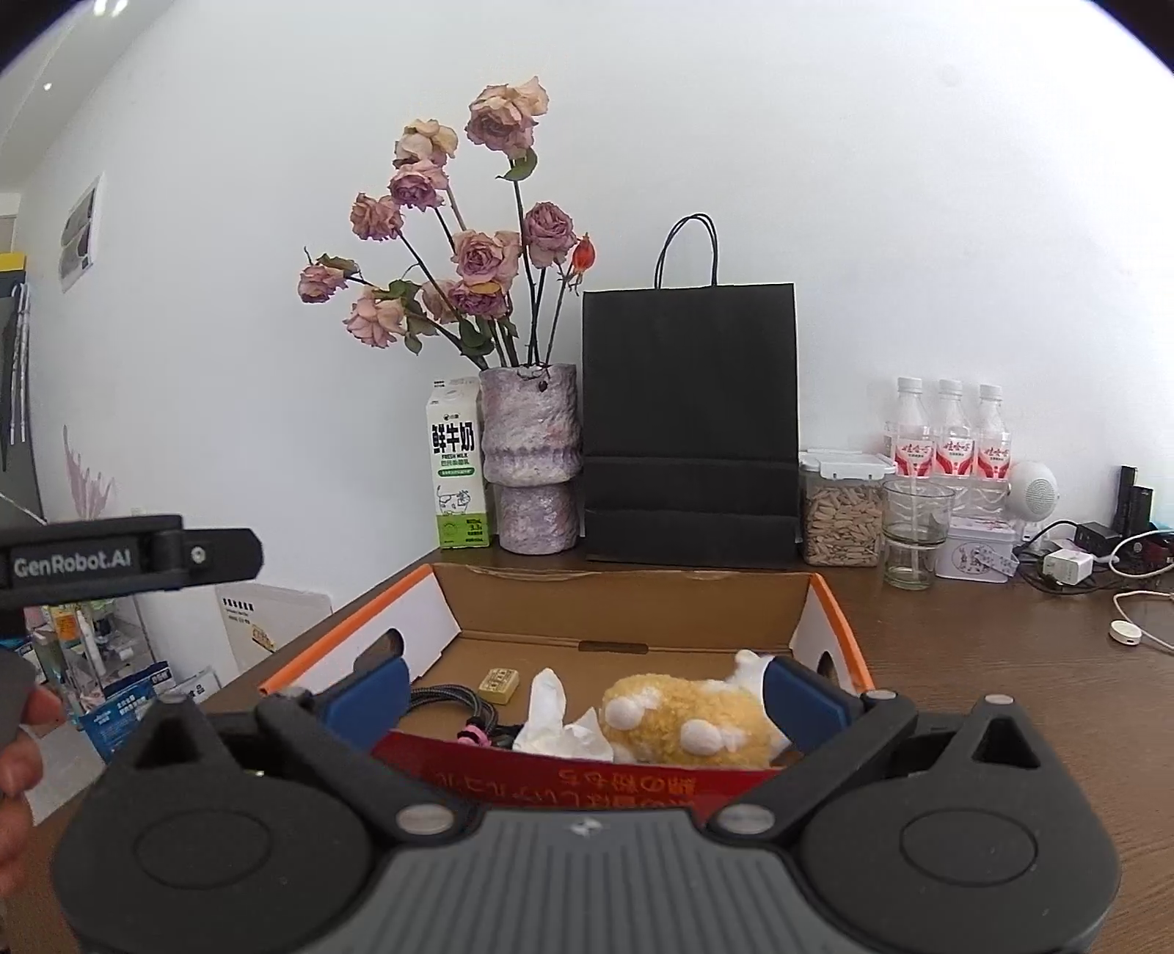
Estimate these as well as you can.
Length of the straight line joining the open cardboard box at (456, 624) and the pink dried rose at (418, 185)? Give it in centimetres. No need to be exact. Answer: 44 centimeters.
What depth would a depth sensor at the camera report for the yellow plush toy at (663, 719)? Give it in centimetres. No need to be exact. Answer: 28 centimeters.
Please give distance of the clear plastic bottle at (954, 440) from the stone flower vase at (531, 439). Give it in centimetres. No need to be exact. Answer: 54 centimeters.
